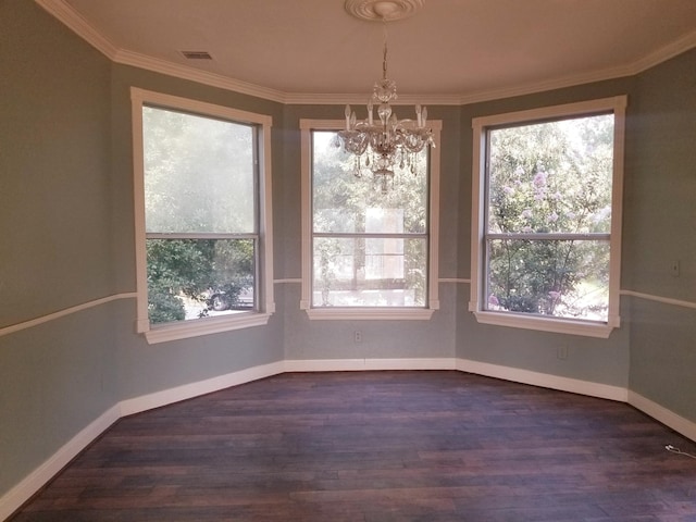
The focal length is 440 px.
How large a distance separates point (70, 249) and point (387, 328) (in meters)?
2.85

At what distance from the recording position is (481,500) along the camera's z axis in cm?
232

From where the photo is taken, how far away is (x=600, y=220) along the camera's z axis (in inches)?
147

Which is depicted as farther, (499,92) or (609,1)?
(499,92)

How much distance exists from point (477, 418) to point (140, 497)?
2.32 metres

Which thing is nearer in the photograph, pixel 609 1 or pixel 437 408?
pixel 609 1

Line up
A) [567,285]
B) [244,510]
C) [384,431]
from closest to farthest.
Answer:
[244,510]
[384,431]
[567,285]

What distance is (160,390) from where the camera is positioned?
358cm

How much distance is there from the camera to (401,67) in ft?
11.6

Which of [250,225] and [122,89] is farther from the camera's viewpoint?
[250,225]

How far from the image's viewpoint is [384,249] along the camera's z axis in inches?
175

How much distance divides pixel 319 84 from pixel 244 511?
3.33 meters

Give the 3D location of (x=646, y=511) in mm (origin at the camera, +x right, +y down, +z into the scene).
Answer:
(1514, 1272, 2236)

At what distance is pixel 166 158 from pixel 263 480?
8.30ft

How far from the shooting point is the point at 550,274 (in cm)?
400

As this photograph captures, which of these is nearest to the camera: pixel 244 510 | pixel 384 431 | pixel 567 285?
pixel 244 510

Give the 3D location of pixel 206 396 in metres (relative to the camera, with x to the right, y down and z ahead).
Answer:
(-1.23, 1.17, 3.81)

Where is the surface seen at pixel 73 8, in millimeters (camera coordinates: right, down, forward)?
(-1615, -1487, 2592)

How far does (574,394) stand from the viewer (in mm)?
3846

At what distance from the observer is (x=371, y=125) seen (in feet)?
7.77

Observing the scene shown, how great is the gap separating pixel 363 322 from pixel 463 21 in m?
2.77

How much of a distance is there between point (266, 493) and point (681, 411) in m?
2.87

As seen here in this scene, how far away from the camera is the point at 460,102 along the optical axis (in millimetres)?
4312
